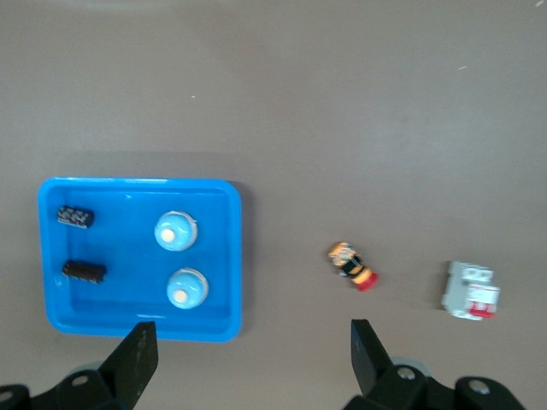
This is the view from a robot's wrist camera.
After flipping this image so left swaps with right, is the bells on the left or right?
right
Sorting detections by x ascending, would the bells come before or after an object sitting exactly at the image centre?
before
